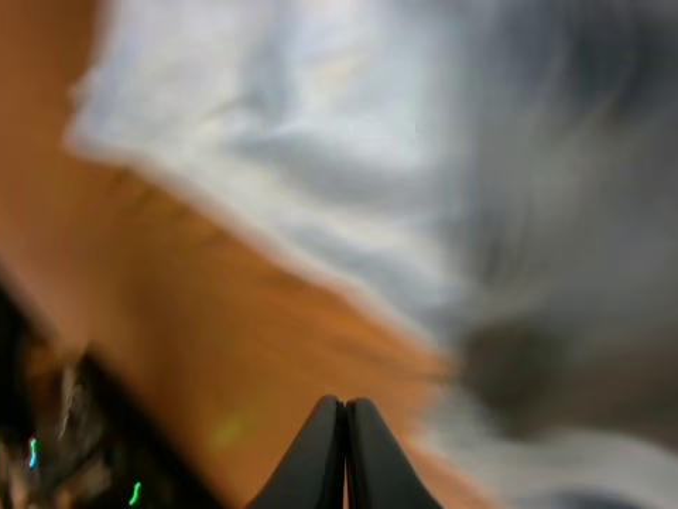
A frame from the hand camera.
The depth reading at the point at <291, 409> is 22 cm.
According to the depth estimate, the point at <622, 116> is 10 cm from the camera.
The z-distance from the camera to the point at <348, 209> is 16 cm.
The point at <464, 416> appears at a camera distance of 15 cm.
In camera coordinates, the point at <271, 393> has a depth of 23 cm.
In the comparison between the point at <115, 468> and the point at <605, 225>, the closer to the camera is the point at <605, 225>.
